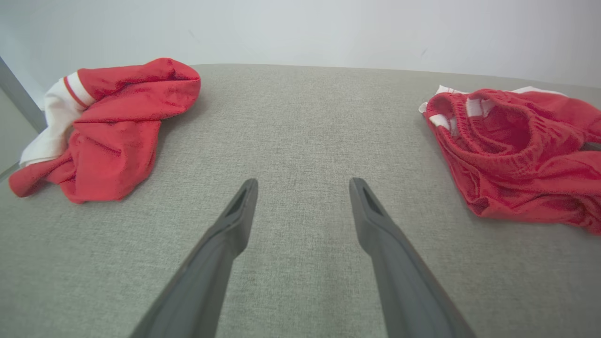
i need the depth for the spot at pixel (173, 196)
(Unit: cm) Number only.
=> 19.6
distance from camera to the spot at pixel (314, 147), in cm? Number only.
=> 23.1
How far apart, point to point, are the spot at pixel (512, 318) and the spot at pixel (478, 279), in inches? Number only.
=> 1.1
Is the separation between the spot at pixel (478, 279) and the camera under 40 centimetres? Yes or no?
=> Yes.
